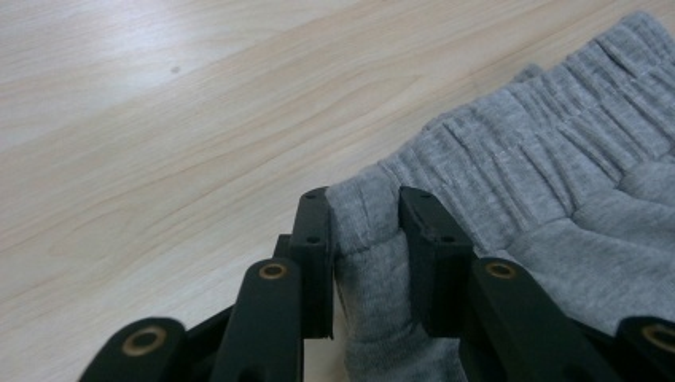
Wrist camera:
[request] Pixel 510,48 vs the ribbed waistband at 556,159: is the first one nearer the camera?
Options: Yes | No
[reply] No
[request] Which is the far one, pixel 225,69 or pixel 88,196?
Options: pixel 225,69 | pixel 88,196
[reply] pixel 225,69
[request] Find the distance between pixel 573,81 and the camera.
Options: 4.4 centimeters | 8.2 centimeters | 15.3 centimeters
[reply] 15.3 centimeters
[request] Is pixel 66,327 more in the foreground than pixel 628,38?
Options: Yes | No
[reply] Yes
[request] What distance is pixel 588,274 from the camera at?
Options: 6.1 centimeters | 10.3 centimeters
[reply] 10.3 centimeters
